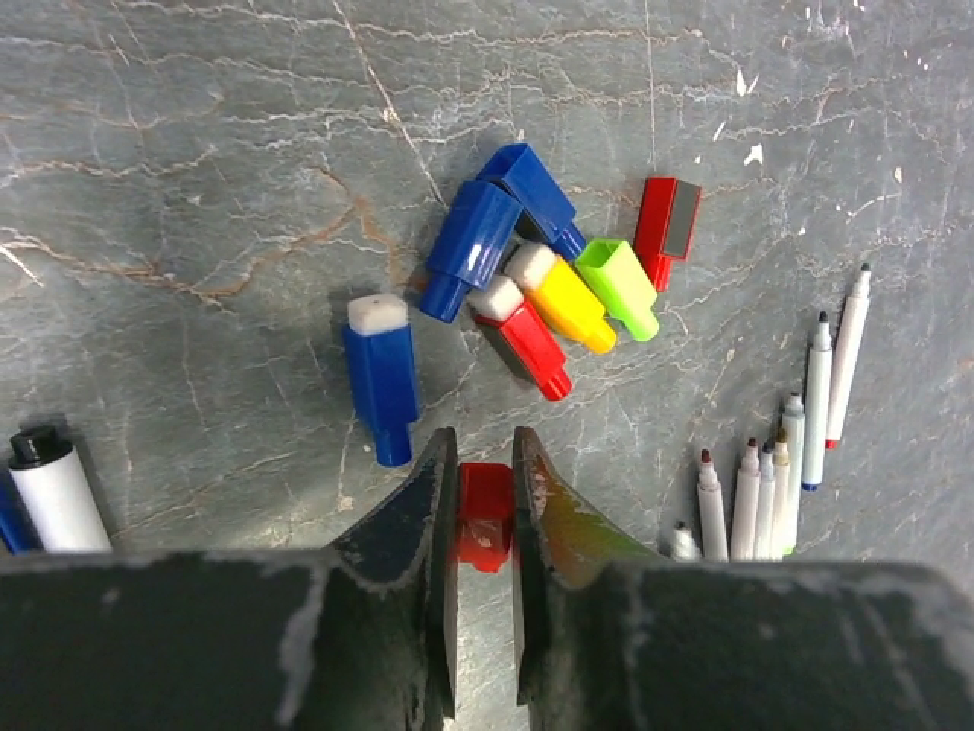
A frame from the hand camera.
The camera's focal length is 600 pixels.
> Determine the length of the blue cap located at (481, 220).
0.033 m
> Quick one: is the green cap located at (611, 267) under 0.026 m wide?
yes
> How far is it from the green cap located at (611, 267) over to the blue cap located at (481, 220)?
0.044 m
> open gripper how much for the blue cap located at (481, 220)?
0.015 m
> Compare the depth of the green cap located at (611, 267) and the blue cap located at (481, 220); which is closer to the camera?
the blue cap
